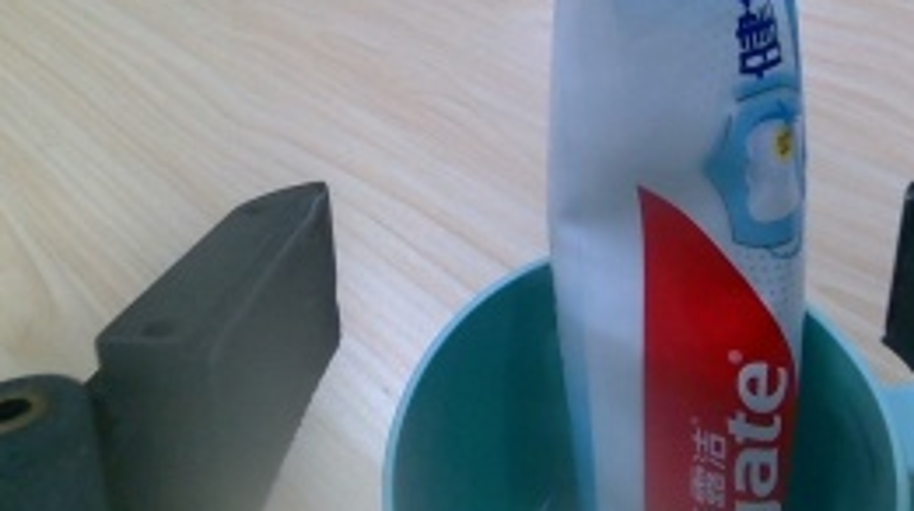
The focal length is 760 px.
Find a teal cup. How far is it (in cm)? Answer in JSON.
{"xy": [894, 481], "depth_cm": 12.1}
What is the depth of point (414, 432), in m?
0.14
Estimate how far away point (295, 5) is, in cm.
40.6
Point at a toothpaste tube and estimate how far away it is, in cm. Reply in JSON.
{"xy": [677, 117], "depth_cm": 11.7}
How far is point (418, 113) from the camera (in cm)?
33.8
